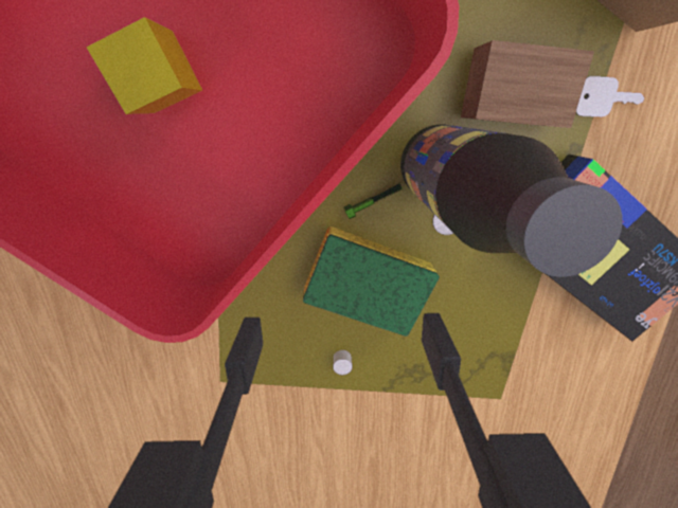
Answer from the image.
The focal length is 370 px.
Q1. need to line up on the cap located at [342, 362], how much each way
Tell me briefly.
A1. Slide 0.003 m right and 0.119 m down.

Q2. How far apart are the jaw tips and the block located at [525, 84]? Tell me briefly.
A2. That's about 0.185 m.

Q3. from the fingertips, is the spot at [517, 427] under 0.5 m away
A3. Yes

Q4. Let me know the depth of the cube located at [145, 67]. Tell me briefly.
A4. It's 0.201 m away.

